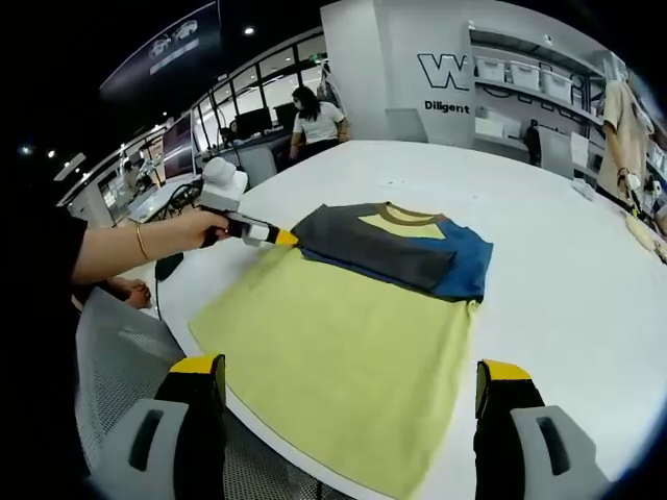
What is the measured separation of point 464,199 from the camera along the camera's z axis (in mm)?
455

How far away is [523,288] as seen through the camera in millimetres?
246

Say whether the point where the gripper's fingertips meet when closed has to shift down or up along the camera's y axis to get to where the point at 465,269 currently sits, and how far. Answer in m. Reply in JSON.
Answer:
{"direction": "up", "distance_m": 0.044}

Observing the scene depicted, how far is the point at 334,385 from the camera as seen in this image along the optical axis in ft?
0.664

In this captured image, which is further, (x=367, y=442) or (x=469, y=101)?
(x=469, y=101)

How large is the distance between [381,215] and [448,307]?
24.3 centimetres

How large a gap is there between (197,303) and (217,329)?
0.088 metres

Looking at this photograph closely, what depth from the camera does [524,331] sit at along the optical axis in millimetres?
198

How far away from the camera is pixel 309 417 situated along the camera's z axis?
0.178 metres

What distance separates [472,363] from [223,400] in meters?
0.231

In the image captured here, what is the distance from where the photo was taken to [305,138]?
1.917 m

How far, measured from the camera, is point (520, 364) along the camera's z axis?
17.1 cm

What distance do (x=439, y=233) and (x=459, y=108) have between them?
8.062 feet

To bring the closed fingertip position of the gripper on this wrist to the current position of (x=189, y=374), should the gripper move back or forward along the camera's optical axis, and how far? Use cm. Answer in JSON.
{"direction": "back", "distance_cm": 5.7}

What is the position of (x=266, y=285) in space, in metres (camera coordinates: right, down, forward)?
(-0.125, 0.039, 0.330)

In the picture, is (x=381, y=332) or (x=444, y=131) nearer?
(x=381, y=332)

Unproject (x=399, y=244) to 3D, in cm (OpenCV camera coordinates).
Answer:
(8.8, -2.7, 34.9)

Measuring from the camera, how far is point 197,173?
1.882 feet

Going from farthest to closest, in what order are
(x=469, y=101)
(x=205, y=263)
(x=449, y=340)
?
(x=469, y=101) → (x=205, y=263) → (x=449, y=340)

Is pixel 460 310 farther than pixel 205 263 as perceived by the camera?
No

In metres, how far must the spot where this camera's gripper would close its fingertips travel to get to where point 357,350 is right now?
0.112

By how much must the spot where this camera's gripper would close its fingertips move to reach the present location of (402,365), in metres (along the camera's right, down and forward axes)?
(0.049, 0.055, 0.081)

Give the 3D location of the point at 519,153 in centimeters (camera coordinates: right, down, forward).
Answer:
(171.0, -105.9, 146.2)

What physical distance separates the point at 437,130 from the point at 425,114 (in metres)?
0.242

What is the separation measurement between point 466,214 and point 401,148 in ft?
2.038

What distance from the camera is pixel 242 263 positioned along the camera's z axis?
1.265 feet

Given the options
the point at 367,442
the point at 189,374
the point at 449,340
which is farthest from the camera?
the point at 449,340
